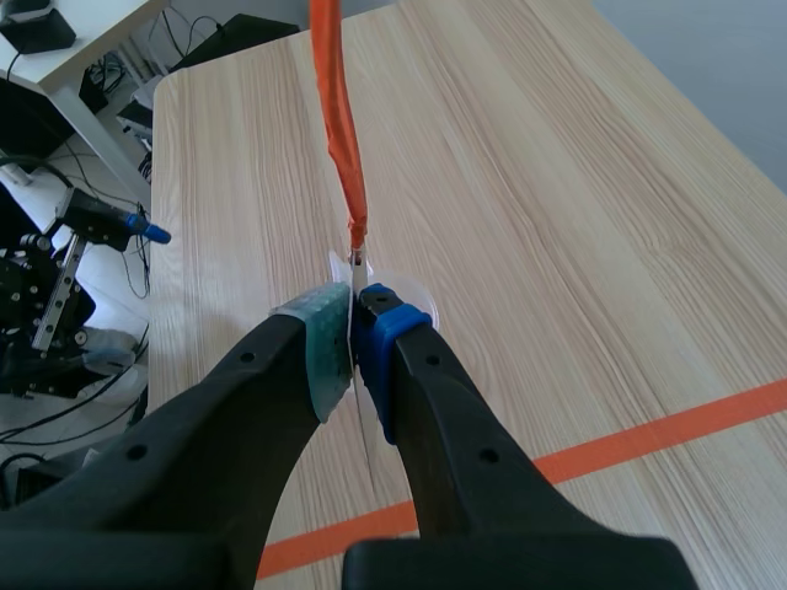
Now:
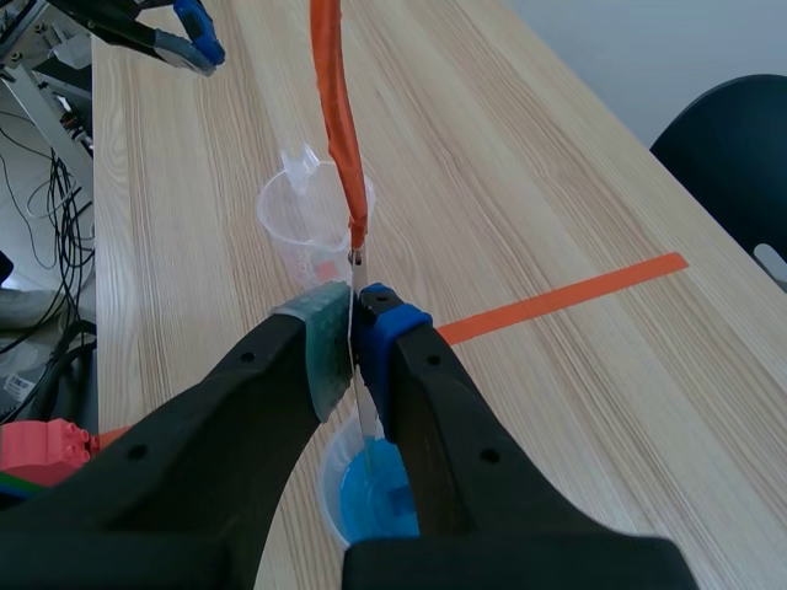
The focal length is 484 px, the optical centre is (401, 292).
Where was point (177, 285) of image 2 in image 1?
hidden
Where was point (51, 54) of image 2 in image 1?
[132, 99]
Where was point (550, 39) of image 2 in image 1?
[650, 35]
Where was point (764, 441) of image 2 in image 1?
out of view
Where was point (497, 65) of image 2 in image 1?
[588, 97]
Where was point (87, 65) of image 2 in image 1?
hidden
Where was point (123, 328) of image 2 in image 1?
hidden
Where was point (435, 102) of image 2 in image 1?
[513, 151]
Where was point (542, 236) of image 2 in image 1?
[652, 336]
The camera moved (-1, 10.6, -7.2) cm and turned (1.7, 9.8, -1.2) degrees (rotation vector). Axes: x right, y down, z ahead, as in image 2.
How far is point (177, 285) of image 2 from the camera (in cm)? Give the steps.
Match in image 1: hidden, so can't triangulate
Estimated depth ~ 45.6 cm
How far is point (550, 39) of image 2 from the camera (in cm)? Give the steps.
Match in image 1: (650, 35)
Lens distortion: small
Without the rotation = (650, 35) rotated by (-1.7, -9.8, 1.2) degrees = (555, 74)
Disparity in y = 74 - 39 = 35 px
Pixels from centre = 74 - 292 = -218 px
Depth = (focal length * move down - pixels from centre * move ahead) / disparity = (484 * 10.6 - (-218) * (-7.2)) / 35 = (5130.4 - 1569.6) / 35 = 3560.8 / 35 = 101.7 cm
